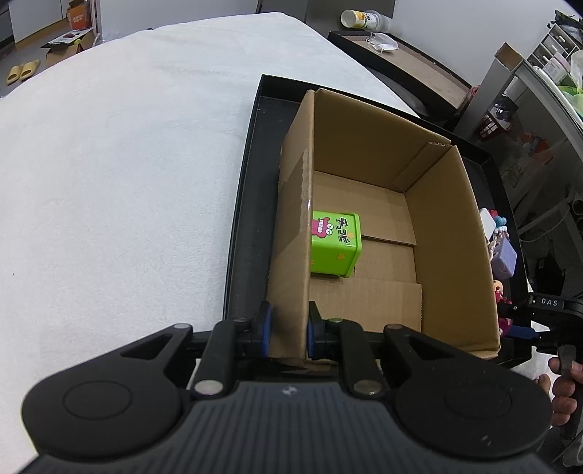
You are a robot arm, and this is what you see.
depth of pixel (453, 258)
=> 20.3 cm
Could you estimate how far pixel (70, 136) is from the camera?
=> 23.5 cm
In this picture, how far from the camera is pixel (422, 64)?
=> 65.9 cm
